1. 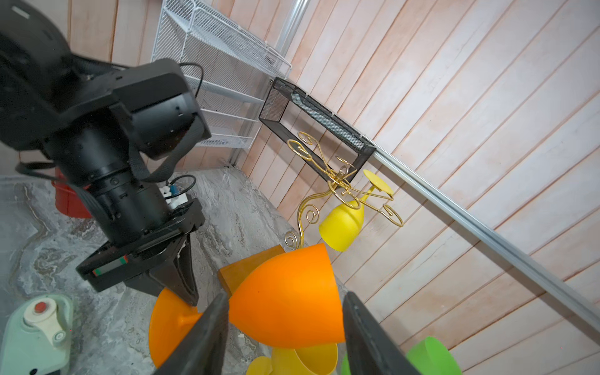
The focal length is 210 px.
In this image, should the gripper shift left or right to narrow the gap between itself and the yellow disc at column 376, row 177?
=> right
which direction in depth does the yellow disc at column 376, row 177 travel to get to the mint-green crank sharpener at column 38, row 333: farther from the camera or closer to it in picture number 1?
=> closer
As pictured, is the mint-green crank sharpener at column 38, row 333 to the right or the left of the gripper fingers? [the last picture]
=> left
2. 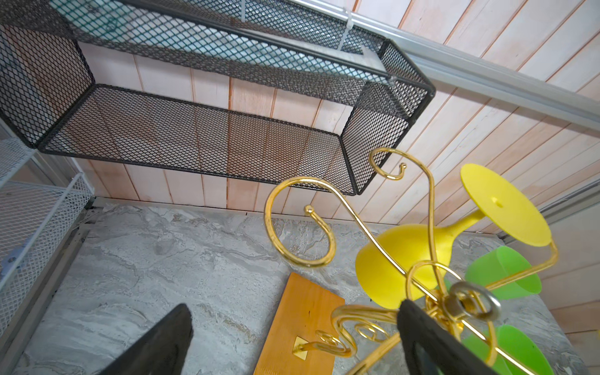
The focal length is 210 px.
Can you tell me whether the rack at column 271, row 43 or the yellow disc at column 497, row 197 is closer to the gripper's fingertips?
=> the rack
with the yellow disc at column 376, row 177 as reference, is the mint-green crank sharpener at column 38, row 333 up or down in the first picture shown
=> down
